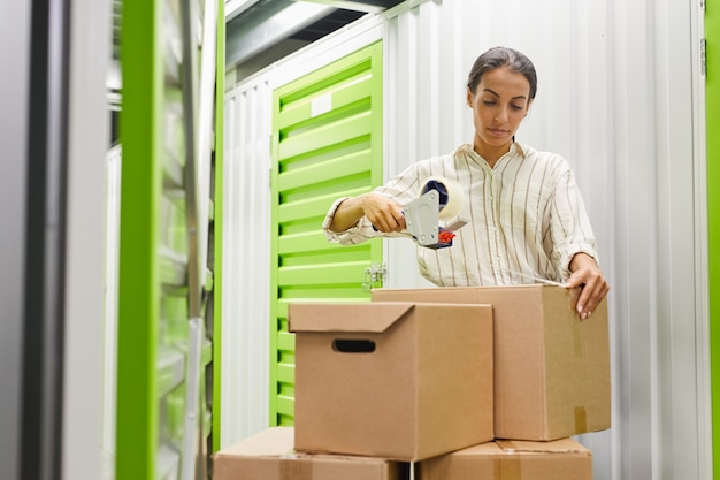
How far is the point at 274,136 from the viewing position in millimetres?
4723

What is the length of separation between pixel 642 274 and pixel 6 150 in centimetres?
220

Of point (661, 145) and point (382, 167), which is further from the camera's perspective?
point (382, 167)

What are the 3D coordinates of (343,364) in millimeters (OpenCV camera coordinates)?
(-40, 295, 1808)

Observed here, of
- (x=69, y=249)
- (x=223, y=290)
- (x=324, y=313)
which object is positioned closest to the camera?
(x=69, y=249)

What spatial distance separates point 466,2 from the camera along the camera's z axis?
3.21 m

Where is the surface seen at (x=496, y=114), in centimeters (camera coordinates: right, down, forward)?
(44, -40, 244)

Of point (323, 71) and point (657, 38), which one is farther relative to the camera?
point (323, 71)

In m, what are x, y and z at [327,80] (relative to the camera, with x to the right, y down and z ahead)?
(-0.18, -0.89, 4.25)

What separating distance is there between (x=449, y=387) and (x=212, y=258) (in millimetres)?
942

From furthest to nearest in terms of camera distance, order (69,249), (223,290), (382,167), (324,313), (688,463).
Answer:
(223,290)
(382,167)
(688,463)
(324,313)
(69,249)

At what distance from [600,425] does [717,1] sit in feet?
4.32

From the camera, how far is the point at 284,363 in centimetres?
454

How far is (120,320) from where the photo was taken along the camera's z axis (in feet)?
2.56

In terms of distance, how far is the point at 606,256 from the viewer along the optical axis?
8.58 feet

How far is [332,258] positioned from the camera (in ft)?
13.6

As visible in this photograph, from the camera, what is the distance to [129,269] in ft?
2.56

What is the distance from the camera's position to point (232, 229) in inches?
205

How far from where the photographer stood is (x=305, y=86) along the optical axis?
14.5 feet

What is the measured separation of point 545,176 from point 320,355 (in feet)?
3.37

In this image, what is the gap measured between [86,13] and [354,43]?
345 cm

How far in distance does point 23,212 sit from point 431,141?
287cm

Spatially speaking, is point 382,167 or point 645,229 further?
point 382,167
